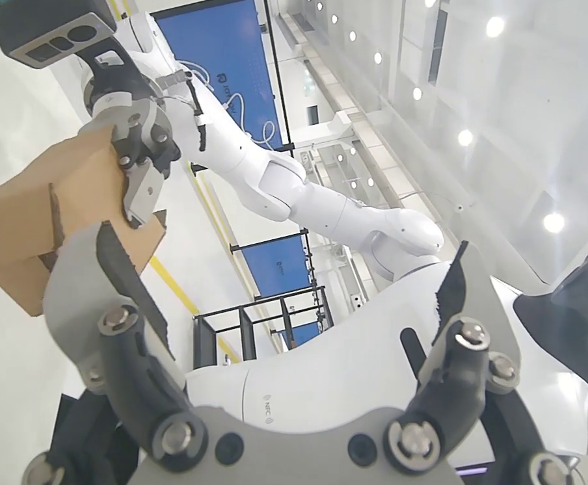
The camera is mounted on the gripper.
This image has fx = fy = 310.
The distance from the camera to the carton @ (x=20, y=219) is 16.6 cm.
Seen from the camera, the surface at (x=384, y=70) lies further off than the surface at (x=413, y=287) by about 545.9 cm.
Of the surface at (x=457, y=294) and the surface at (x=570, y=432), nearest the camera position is the surface at (x=457, y=294).
